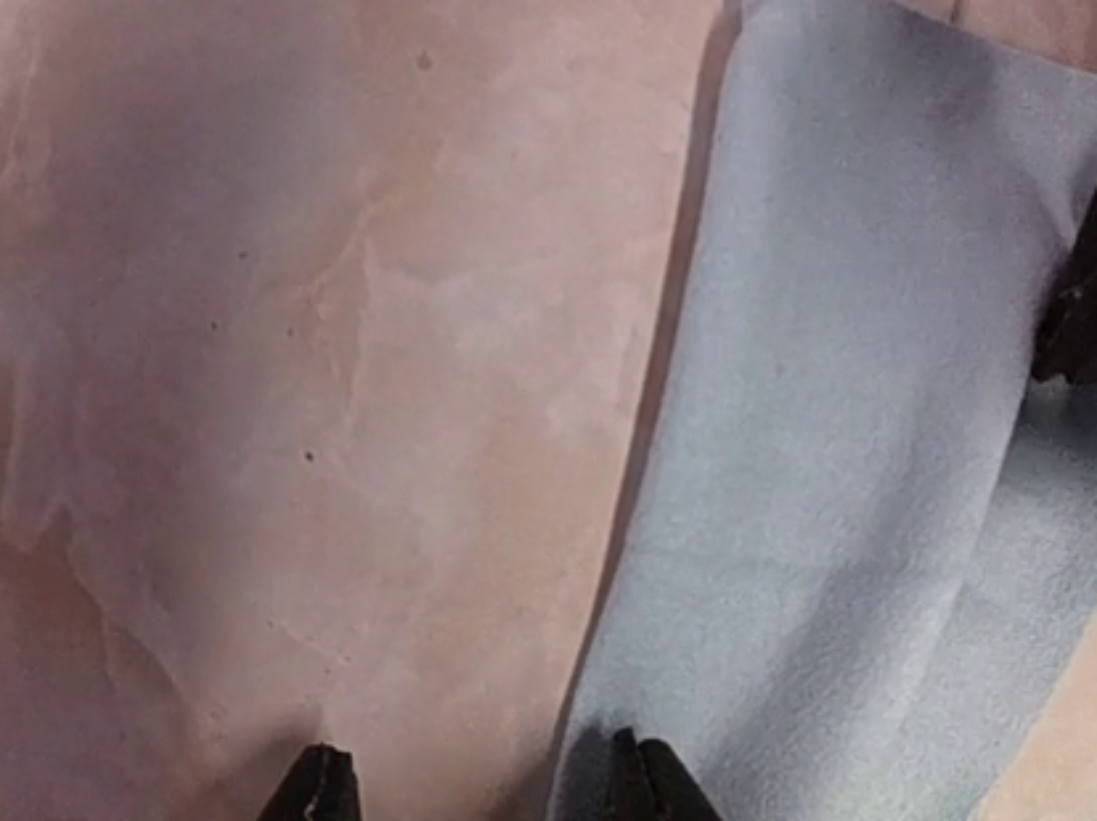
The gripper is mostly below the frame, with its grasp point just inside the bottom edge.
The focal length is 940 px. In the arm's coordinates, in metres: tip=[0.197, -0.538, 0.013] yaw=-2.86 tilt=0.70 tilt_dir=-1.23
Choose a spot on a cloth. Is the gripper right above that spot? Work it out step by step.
Cloth: at (873, 554)
Spot straight below the gripper: (484, 775)
Offset right in the picture ≈ 0.045 m
Offset up in the picture ≈ 0.022 m
Picture right, in the arm's axes = (cos(yaw), sin(yaw)) = (cos(-2.86), sin(-2.86)) = (-0.961, -0.278)
Picture up, in the arm's axes = (-sin(yaw), cos(yaw)) = (0.278, -0.961)
Move = offset right × picture right + offset up × picture up = 0.045 × (-0.961, -0.278) + 0.022 × (0.278, -0.961) = (-0.037, -0.034) m
New position = tip + move = (0.197, -0.538) + (-0.037, -0.034) = (0.160, -0.572) m
Length of the move = √((-0.037)² + (-0.034)²) = 0.050 m
Lined up (within 0.02 m)? 0.050 ≥ 0.02, so no
